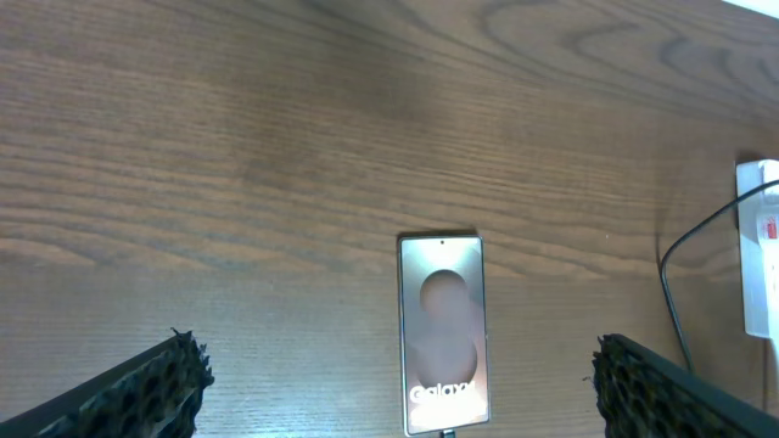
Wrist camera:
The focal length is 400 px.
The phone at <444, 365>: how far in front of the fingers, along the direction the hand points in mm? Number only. 173
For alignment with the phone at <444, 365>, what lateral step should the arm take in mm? right: 44
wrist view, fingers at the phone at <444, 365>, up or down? down
